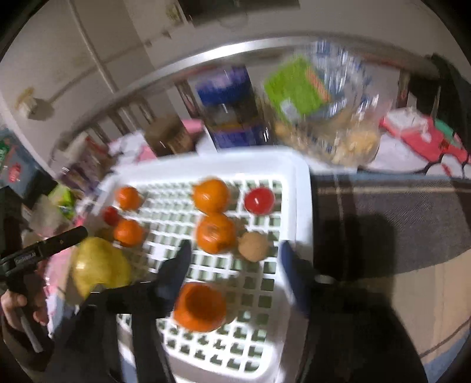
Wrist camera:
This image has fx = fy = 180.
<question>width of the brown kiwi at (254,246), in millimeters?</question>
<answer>28 mm</answer>
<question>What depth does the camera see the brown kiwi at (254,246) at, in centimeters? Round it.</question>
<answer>15 cm</answer>
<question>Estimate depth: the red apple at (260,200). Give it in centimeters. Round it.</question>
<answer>17 cm</answer>
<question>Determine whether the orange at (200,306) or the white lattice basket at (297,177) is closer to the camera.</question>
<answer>The orange</answer>
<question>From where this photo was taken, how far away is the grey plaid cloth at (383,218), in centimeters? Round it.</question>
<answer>15 cm</answer>
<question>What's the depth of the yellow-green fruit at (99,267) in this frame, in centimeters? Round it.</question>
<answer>13 cm</answer>
